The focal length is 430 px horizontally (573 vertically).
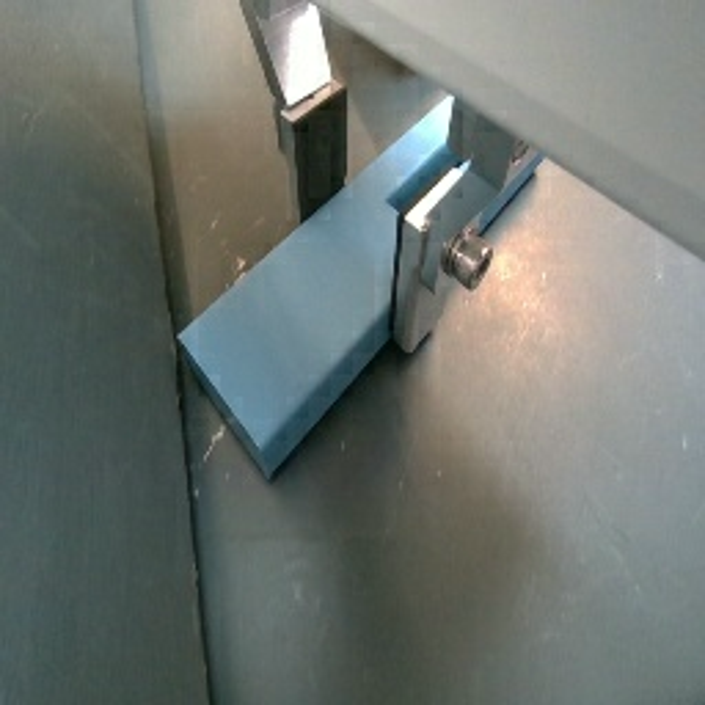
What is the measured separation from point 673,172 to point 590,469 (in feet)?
0.292

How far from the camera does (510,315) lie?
0.151 meters

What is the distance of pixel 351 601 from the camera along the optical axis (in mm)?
111

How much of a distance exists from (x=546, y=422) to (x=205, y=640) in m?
0.108

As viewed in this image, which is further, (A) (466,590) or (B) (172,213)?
(B) (172,213)

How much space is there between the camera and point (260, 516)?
0.120 meters

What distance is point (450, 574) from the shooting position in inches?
4.49

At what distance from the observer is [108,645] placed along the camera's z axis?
83 millimetres

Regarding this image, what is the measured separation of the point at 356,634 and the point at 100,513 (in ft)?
0.211

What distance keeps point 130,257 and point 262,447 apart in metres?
0.063

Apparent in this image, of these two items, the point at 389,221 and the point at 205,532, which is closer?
the point at 205,532

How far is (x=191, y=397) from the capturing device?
13.5 cm

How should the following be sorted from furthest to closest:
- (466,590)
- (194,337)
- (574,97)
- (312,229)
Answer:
1. (312,229)
2. (194,337)
3. (466,590)
4. (574,97)

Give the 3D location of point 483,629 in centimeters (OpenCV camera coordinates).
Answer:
(3.5, 5.3, 10.9)

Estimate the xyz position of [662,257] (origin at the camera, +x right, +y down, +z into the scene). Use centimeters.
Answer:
(12.3, -2.7, 16.4)

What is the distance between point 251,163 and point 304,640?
0.464ft

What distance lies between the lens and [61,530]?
3.40 inches

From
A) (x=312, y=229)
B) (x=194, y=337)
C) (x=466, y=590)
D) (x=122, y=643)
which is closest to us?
(x=122, y=643)

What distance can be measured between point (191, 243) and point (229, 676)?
113 mm

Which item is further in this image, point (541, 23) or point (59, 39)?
point (59, 39)

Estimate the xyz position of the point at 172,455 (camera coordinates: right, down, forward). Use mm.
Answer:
(-45, 20, 113)

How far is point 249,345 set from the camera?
0.435 feet

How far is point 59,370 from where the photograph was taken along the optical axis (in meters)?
0.101
